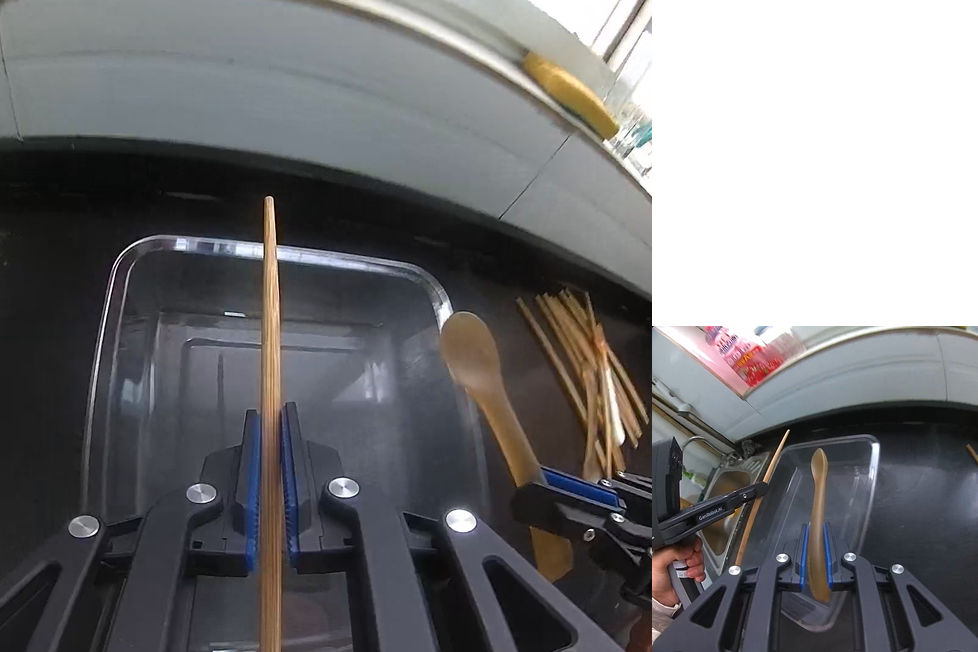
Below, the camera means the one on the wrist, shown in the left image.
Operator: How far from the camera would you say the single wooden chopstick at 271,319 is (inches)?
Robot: 5in
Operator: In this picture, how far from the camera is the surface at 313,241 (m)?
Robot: 0.29m
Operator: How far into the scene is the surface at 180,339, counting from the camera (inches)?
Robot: 8in
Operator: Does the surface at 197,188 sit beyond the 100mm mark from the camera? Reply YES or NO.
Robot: YES
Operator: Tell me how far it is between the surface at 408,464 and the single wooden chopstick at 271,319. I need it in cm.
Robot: 15cm
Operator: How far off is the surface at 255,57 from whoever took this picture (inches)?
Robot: 7in
